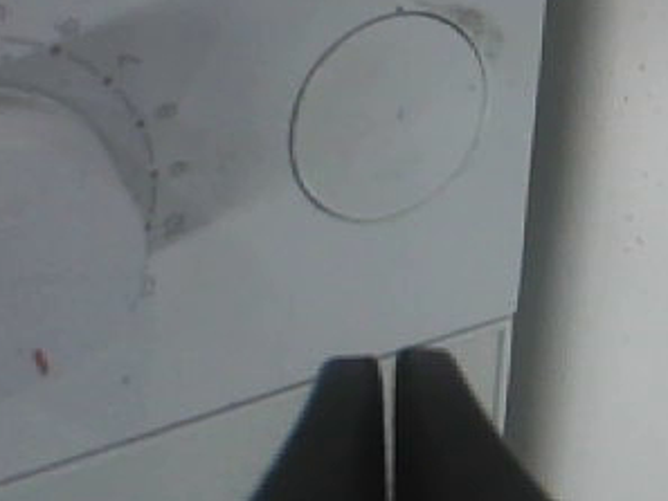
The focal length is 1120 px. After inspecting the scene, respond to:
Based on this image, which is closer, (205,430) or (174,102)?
(174,102)

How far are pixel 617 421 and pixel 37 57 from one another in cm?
12.2

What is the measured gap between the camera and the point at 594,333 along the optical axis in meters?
0.208

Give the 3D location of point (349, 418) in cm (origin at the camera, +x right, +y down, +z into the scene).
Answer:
(0.1, 1.5, 10.2)

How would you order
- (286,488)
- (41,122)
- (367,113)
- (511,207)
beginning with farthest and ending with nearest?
(511,207), (367,113), (41,122), (286,488)

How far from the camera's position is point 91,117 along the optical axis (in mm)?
150

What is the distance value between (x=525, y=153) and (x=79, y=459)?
87 millimetres

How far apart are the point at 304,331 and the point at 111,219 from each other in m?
0.054

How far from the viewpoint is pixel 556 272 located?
21.6cm

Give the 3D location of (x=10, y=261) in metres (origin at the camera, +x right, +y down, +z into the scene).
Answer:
(-0.039, 0.001, 0.138)

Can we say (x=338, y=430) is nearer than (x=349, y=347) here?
Yes

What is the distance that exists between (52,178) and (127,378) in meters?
0.050

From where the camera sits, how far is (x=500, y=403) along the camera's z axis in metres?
0.216

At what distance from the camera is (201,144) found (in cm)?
16.0

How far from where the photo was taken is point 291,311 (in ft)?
0.601

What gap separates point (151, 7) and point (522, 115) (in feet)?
0.219

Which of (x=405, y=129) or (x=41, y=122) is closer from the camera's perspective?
(x=41, y=122)

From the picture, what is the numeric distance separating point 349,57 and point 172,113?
28mm

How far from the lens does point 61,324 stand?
145 mm

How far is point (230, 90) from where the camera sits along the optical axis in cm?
15.7

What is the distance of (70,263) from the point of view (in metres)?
0.142

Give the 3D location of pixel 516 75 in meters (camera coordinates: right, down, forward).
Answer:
(0.029, -0.028, 0.178)

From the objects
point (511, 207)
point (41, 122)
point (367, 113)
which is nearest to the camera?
point (41, 122)
